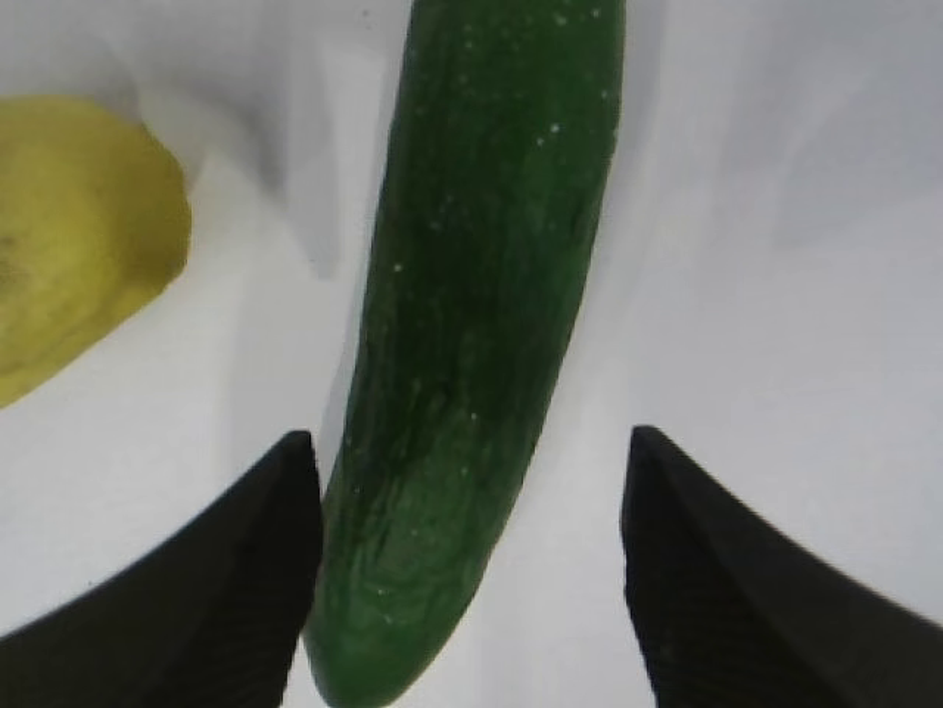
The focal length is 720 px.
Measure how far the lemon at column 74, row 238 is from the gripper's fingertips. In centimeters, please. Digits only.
7.7
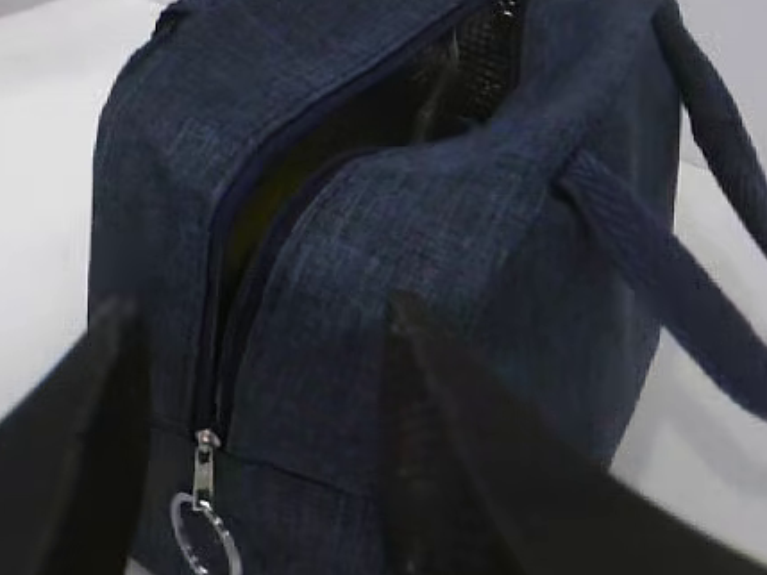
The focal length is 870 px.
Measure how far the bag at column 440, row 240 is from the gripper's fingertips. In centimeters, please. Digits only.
8.0
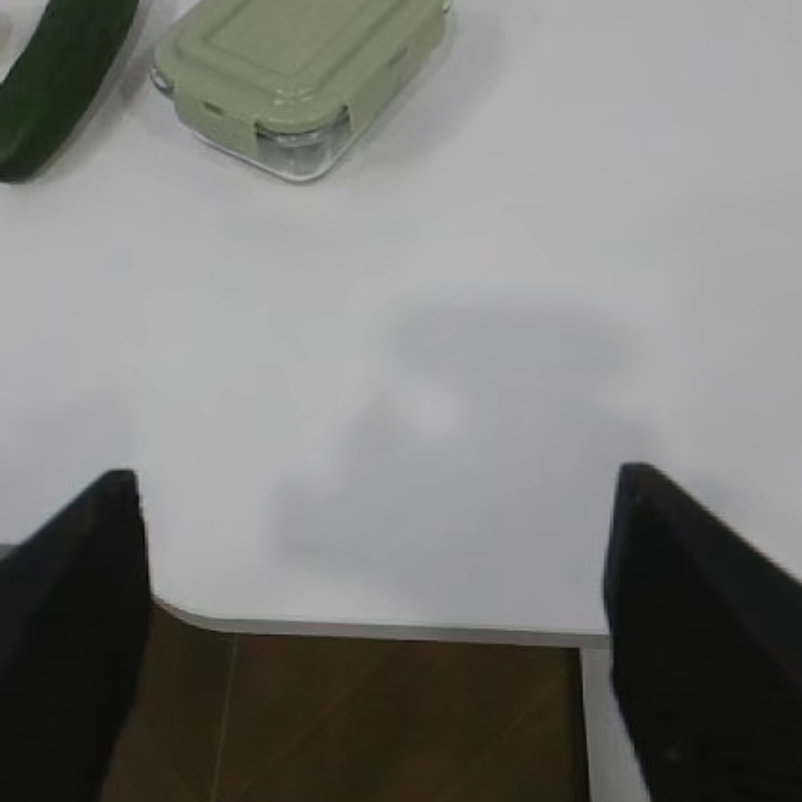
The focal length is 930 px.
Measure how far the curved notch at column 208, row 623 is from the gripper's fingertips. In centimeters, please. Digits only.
24.6
